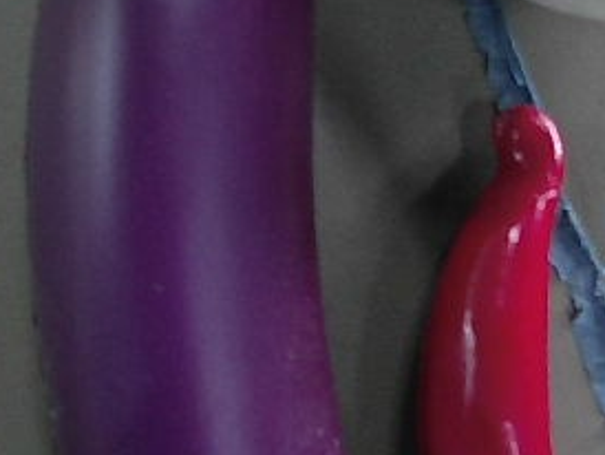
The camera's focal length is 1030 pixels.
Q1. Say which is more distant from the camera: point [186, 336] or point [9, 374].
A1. Point [9, 374].

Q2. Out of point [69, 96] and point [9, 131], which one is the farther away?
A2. Point [9, 131].

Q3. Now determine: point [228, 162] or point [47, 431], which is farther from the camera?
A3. Point [47, 431].

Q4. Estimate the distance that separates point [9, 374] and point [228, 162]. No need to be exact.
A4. 61 millimeters.

